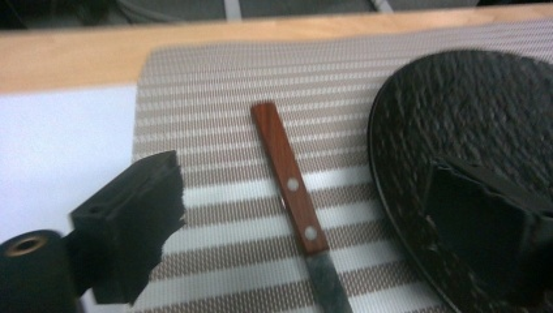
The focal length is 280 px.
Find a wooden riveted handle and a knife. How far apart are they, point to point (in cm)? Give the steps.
Wooden riveted handle: at (296, 198), depth: about 14.7 cm
Knife: at (330, 296), depth: about 12.9 cm
Difference in the image plane: about 4.5 cm
Depth difference = 14.7 - 12.9 = 1.8 cm
Distance = sqrt(difference in the image plane^2 + depth difference^2) = sqrt(4.5^2 + 1.8^2) = 4.8 cm
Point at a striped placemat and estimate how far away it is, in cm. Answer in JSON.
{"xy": [231, 269], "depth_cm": 13.5}
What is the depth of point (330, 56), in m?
0.236
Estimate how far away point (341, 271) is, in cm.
13.8
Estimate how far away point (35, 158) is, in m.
0.159
